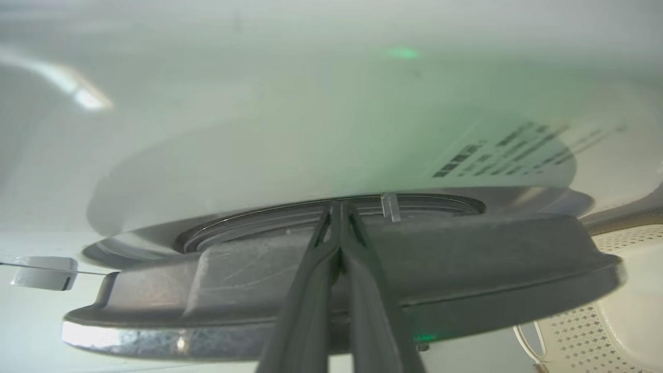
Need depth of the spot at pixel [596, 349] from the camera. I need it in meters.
0.347 metres
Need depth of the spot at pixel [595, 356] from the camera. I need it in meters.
0.344 metres
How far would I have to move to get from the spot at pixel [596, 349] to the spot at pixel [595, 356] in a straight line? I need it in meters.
0.011 metres
